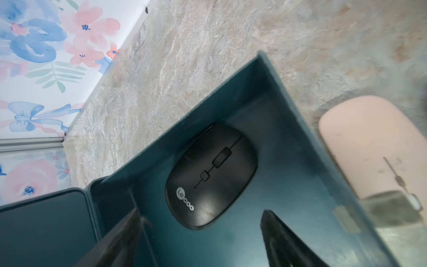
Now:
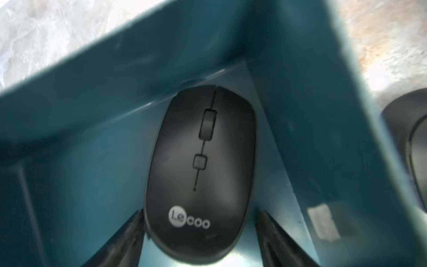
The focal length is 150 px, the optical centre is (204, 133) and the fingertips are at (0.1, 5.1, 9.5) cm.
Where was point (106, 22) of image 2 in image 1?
[158, 78]
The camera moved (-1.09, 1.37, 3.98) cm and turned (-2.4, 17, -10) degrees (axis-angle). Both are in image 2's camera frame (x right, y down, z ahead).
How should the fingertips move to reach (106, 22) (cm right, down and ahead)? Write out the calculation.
Same point in image 1: (158, 78)
Lens distortion: small, but non-square pixels can throw off triangulation
Depth ≈ 20.9 cm
Right of the camera ≈ -13.6 cm
Down from the camera ≈ -14.5 cm
From the fingertips = (right, down, depth) - fingertips = (-13.6, -14.5, 20.9) - (0.1, 5.1, 9.5) = (-13.7, -19.6, 11.4) cm
Would closing now pinch that exact spot? no
